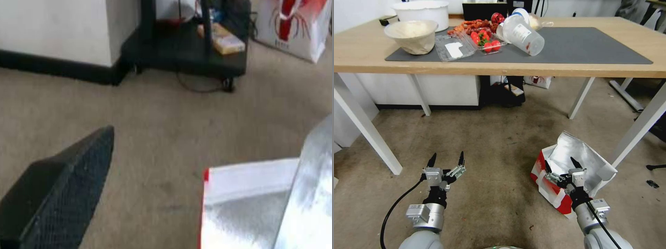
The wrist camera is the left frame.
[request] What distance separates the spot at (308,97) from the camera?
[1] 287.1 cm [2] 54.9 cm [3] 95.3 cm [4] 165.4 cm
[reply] [3]
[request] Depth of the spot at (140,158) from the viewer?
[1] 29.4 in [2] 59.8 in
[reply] [1]
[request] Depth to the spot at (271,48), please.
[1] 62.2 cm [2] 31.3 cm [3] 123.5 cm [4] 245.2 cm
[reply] [3]
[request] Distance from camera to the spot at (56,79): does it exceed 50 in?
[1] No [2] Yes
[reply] [1]
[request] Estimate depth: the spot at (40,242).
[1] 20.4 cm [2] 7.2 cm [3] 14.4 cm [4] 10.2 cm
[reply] [2]
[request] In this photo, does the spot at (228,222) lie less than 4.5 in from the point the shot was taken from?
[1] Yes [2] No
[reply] [2]
